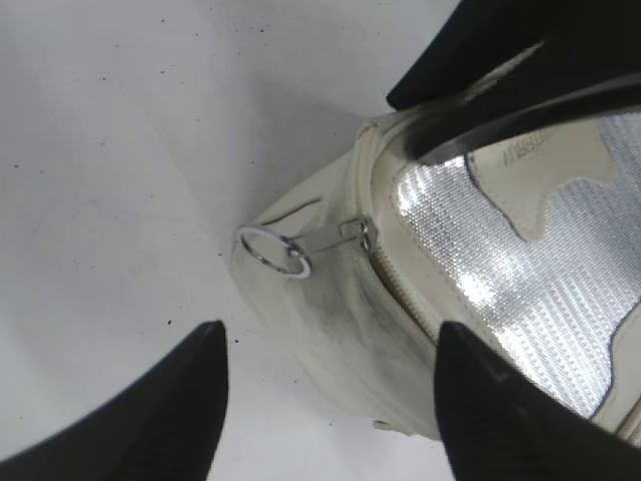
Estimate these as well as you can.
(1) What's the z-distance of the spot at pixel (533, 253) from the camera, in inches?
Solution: Approximately 7.4 inches.
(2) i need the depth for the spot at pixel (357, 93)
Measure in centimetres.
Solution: 34.2 centimetres, roughly.
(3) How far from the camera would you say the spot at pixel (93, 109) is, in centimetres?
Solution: Its depth is about 26.2 centimetres.
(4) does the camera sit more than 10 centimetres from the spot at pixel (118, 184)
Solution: Yes
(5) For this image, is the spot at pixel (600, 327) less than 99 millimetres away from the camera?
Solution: No
